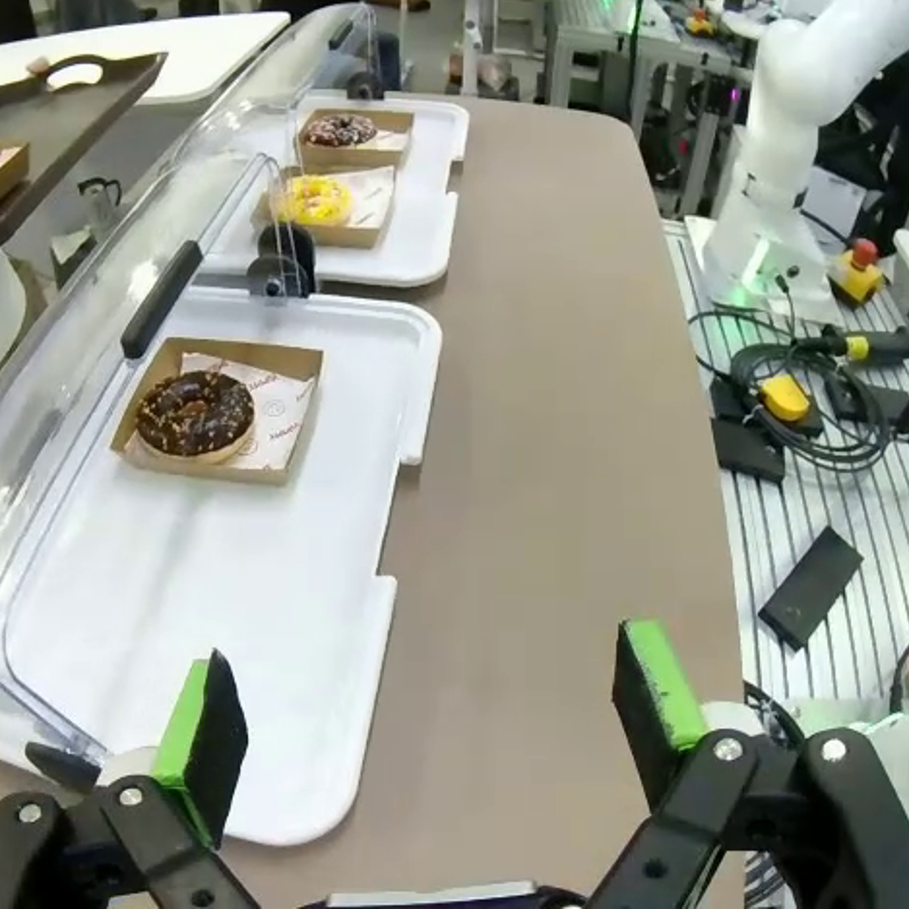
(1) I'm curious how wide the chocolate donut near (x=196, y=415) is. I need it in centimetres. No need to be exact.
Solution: 9
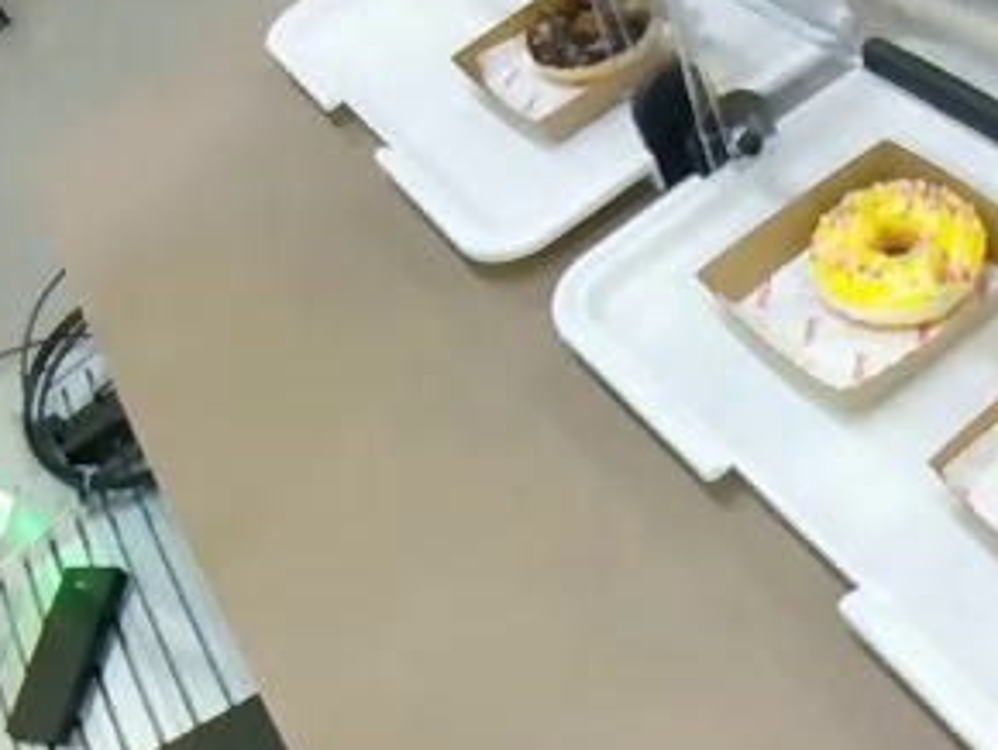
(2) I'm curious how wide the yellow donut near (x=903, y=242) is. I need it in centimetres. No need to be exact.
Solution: 9
